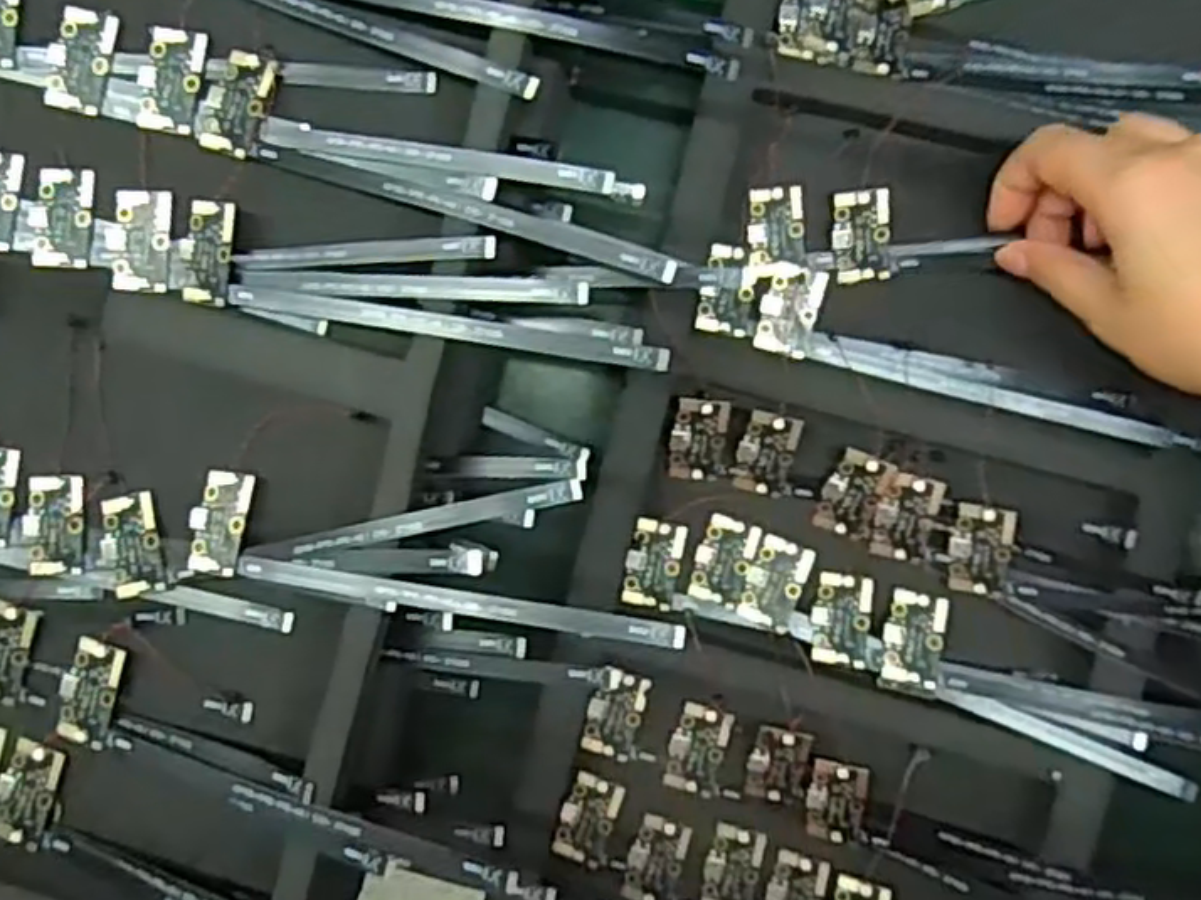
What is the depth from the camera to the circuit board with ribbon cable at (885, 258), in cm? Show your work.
Edges: (827, 265), (1003, 237)
Real size parallel to the image plane ≈ 7.2 cm
Size in pixels = sqrt((1003 - 827)^2 + (265 - 237)^2) = 178 px
Focal length ≈ 1030 px
Depth = focal length * real size / size in pixels = 1030 * 7.2 / 178 = 41.7 cm
